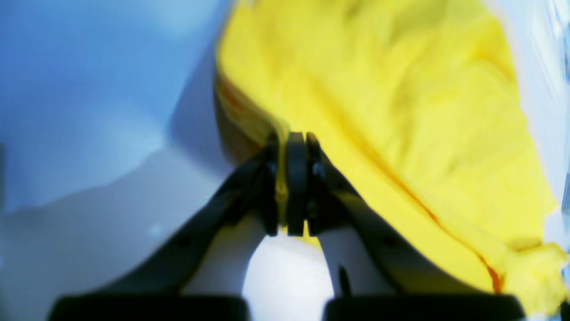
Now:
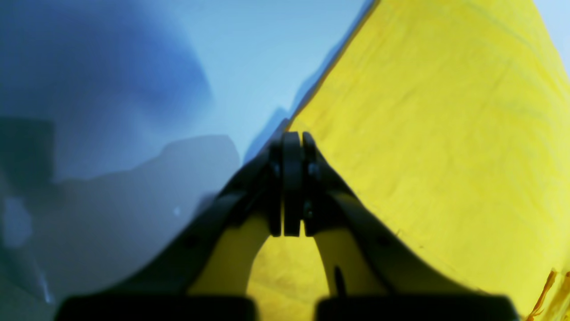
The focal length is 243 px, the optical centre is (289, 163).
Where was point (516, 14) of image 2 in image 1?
[369, 67]
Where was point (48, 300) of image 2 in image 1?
out of view
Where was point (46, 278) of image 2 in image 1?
out of view
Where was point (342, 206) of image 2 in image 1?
on the gripper
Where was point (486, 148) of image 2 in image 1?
hidden
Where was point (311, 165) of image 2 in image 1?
on the gripper
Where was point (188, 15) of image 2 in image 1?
out of view
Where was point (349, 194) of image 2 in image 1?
on the gripper
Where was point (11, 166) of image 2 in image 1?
out of view
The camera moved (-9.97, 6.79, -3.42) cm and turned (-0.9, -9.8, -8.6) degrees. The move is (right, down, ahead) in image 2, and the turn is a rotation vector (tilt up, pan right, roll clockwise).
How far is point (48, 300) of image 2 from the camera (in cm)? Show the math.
Match in image 1: out of view, so can't triangulate
Estimated depth ≈ 13.0 cm
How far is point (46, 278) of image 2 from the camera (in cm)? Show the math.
Match in image 1: out of view, so can't triangulate
Estimated depth ≈ 12.9 cm
